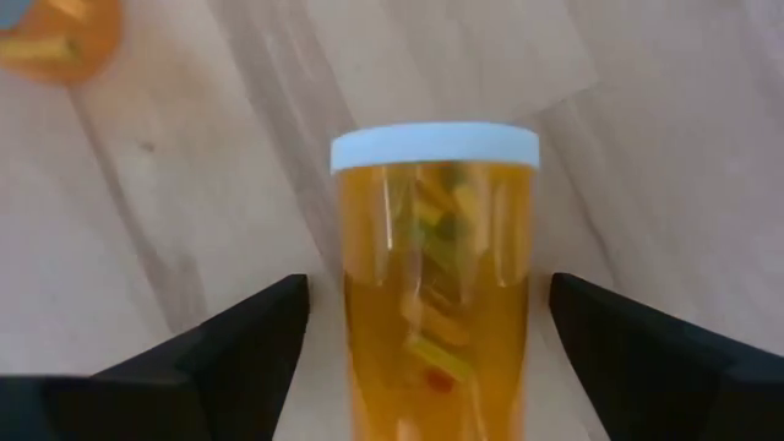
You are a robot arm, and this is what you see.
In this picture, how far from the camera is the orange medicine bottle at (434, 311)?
8.2 centimeters.
